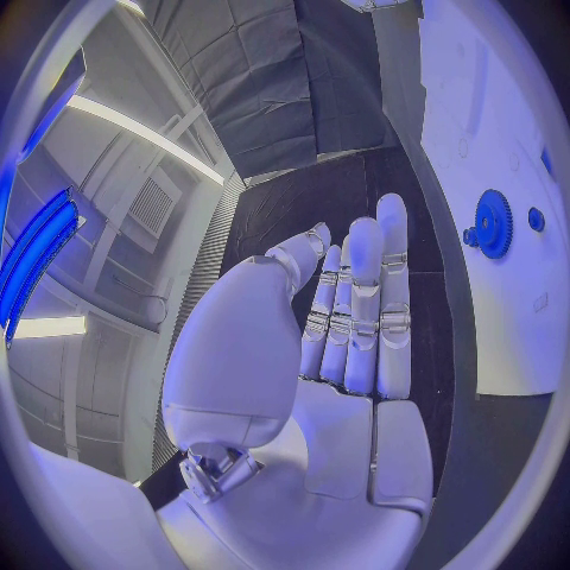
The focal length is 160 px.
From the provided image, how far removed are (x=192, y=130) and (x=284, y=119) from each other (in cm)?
210.5

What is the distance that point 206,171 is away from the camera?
5.581 ft

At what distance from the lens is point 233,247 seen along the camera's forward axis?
116.6cm

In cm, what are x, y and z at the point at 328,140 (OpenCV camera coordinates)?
(29.4, -84.6, 96.5)

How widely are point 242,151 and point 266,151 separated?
195 millimetres

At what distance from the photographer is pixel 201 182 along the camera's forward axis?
189.5 centimetres

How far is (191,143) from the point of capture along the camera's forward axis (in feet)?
6.09

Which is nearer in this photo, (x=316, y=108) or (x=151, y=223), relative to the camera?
(x=316, y=108)

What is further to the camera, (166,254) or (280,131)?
(166,254)

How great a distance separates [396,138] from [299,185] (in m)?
0.78

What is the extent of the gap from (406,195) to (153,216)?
2.32 m

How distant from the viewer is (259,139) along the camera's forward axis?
39.14 inches

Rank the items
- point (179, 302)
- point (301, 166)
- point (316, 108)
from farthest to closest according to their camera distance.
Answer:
point (179, 302), point (301, 166), point (316, 108)

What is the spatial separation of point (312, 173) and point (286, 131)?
0.31m

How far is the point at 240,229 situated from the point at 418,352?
128.1cm

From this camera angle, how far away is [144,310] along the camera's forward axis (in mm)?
1346

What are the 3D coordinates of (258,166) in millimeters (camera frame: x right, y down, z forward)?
(-246, -800, 1193)

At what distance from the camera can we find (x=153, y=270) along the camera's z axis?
1447 mm

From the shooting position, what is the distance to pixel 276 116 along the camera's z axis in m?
0.85

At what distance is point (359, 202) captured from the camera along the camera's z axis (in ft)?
2.71

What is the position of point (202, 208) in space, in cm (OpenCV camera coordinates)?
(-112.3, -82.4, 185.6)

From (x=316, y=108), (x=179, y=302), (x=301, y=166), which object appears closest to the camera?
(x=316, y=108)

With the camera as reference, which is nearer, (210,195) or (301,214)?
(301,214)
